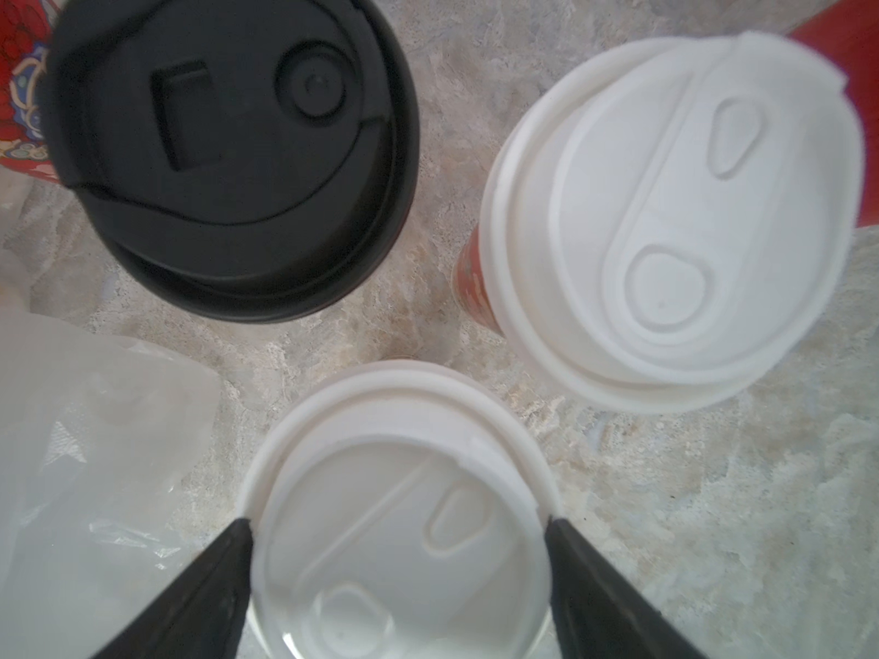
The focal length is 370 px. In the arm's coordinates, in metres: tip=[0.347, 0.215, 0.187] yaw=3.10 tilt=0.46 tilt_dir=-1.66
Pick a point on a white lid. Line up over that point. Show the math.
White lid: at (402, 564)
Where the gripper would land: (408, 540)
Gap right in the image ≈ -0.001 m
Gap up in the image ≈ 0.000 m
Image right, in the arm's axes = (cos(yaw), sin(yaw)) = (cos(3.10), sin(3.10)) = (-0.999, 0.042)
Image up, in the arm's axes = (-sin(yaw), cos(yaw)) = (-0.042, -0.999)
Move = gap right * image right + gap up * image up = -0.001 * (-0.999, 0.042) + 0.000 * (-0.042, -0.999) = (0.001, 0.000) m
Target = tip + move = (0.347, 0.215) + (0.001, 0.000) = (0.348, 0.215) m
Distance to move = sqrt(0.001^2 + 0.000^2) = 0.001 m
Lined up before moving (within 0.02 m)? 0.001 < 0.02, so yes
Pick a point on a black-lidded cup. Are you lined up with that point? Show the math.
Black-lidded cup: at (229, 119)
Where the gripper would land: (408, 540)
Gap right in the image ≈ -0.043 m
Gap up in the image ≈ 0.097 m
Image right, in the arm's axes = (cos(yaw), sin(yaw)) = (cos(3.10), sin(3.10)) = (-0.999, 0.042)
Image up, in the arm's axes = (-sin(yaw), cos(yaw)) = (-0.042, -0.999)
Move = gap right * image right + gap up * image up = -0.043 * (-0.999, 0.042) + 0.097 * (-0.042, -0.999) = (0.039, -0.099) m
Target = tip + move = (0.347, 0.215) + (0.039, -0.099) = (0.386, 0.116) m
Distance to move = sqrt(0.039^2 + (-0.099)^2) = 0.106 m
Lined up (within 0.02 m)? 0.106 >= 0.02, so no
